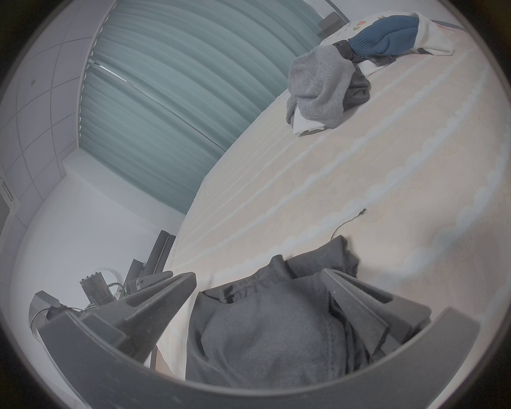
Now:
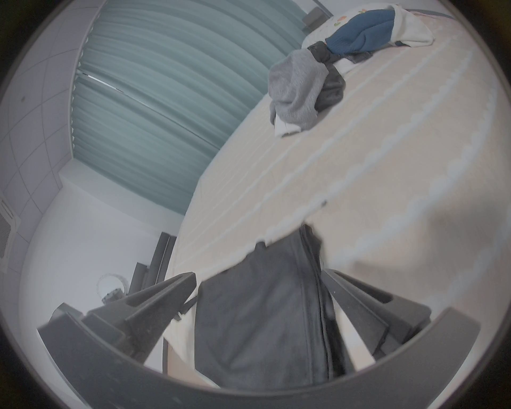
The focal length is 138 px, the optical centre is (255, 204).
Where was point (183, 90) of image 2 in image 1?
[193, 87]
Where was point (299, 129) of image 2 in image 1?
[322, 126]
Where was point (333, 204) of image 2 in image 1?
[374, 212]
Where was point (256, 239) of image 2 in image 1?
[271, 250]
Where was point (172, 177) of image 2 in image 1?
[176, 175]
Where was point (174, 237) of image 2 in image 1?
[173, 237]
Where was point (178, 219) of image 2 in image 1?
[180, 218]
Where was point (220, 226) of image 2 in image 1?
[225, 230]
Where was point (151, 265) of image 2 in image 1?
[148, 263]
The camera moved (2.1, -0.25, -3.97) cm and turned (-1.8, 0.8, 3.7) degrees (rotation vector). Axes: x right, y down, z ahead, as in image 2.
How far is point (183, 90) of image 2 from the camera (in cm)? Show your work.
Same point in image 1: (193, 87)
Lens distortion: too large to triangulate
Depth ≈ 101.1 cm
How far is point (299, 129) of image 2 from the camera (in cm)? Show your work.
Same point in image 1: (322, 126)
Lens distortion: too large to triangulate
Depth ≈ 25.8 cm
